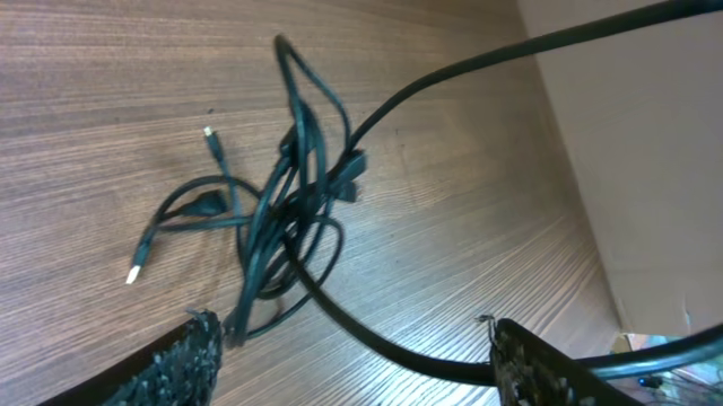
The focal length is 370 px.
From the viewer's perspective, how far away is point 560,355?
0.234 feet

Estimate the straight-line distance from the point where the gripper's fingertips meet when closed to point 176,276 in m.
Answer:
0.248

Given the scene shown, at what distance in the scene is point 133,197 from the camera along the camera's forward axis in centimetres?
28.5

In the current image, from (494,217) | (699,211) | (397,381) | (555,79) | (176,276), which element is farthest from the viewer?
(555,79)

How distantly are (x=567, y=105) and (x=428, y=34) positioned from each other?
37.5cm

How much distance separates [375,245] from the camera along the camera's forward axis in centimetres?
41.6

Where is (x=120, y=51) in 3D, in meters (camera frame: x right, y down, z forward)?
(-0.199, -0.126, 0.298)

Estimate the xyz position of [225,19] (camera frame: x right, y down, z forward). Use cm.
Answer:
(-13.5, -18.2, 35.9)

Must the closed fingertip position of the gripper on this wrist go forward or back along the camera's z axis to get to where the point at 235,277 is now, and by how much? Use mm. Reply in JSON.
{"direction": "forward", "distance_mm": 224}

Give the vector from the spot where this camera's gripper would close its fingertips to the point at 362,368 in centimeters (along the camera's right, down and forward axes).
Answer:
(0.0, 13.6, 28.1)

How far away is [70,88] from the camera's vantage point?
274 mm

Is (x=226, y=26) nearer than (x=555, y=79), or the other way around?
(x=226, y=26)

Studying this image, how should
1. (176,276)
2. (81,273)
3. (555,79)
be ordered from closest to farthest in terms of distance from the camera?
(81,273), (176,276), (555,79)

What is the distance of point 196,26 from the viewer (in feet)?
1.115

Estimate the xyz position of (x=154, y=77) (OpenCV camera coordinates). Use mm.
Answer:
(-178, -108, 310)

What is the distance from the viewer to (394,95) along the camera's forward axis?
1.517 feet

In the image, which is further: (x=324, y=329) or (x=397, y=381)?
(x=397, y=381)

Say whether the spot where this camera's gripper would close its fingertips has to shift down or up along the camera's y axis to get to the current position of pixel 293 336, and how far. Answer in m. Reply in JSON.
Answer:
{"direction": "down", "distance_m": 0.090}

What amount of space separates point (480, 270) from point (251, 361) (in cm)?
33.6

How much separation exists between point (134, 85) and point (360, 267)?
269mm

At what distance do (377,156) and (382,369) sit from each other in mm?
241

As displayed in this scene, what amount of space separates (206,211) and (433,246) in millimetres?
278

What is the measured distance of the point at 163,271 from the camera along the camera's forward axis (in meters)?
0.287

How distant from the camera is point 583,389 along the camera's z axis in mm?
61

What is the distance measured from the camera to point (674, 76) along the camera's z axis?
1.993 feet

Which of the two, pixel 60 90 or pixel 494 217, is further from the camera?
pixel 494 217

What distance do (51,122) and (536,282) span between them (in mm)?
639
